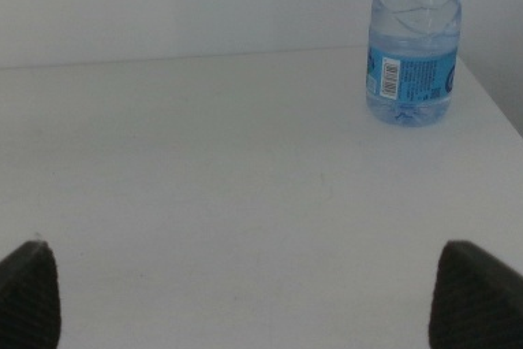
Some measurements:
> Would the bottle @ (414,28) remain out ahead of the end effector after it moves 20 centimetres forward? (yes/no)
yes
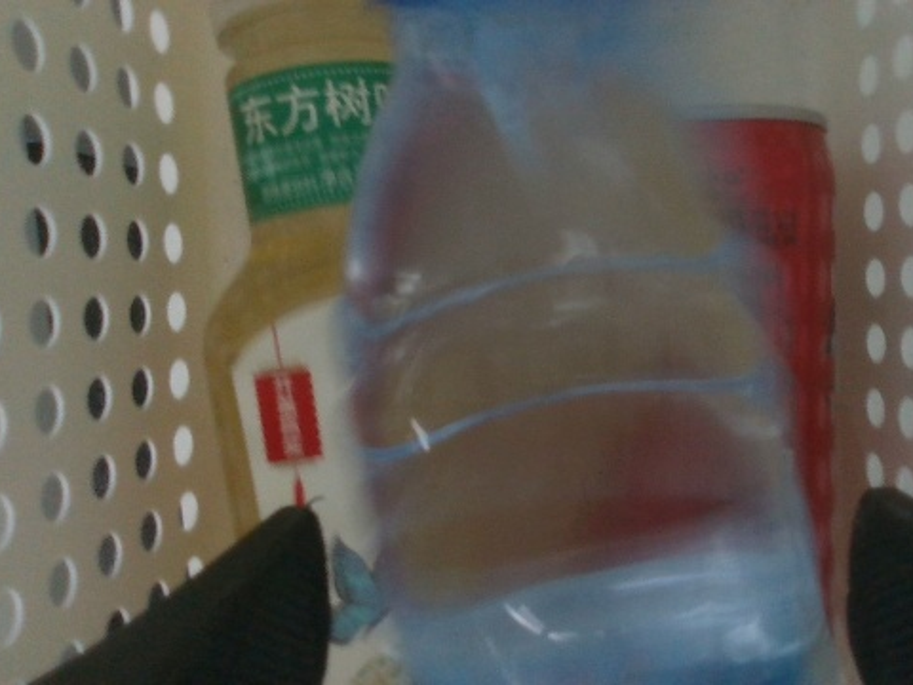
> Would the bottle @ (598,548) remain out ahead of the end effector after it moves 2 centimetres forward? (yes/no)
yes
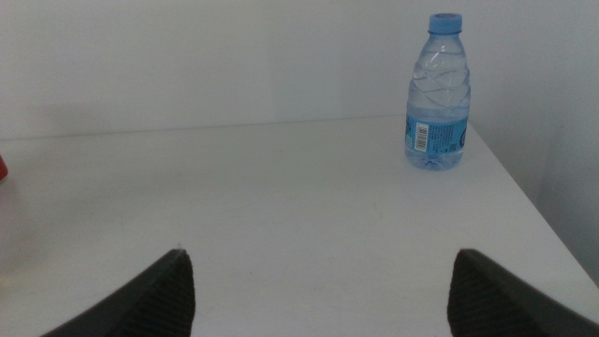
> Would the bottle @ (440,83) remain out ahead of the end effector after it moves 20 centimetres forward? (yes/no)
yes
